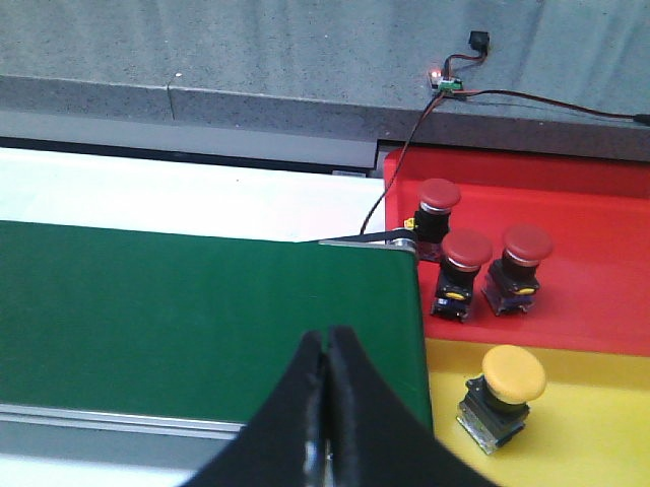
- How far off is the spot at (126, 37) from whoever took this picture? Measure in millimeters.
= 590
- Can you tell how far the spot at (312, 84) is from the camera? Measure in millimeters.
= 529
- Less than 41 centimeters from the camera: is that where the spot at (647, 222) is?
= Nope.
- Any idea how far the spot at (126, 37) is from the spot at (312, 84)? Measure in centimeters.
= 24
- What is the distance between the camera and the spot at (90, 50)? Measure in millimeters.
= 561
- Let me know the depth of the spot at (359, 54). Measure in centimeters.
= 59
